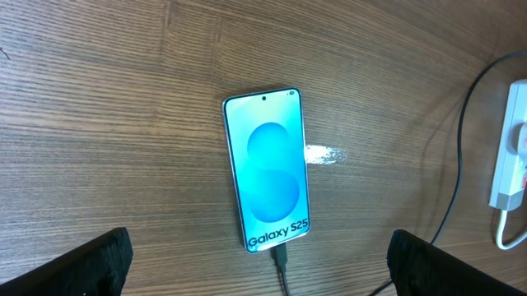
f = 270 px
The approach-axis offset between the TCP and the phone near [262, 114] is 5.5 in.
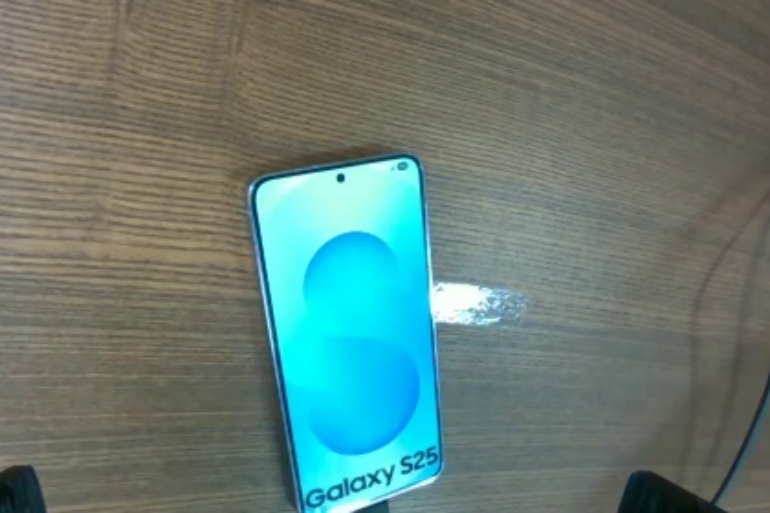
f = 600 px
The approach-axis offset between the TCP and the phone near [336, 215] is 5.5 in.
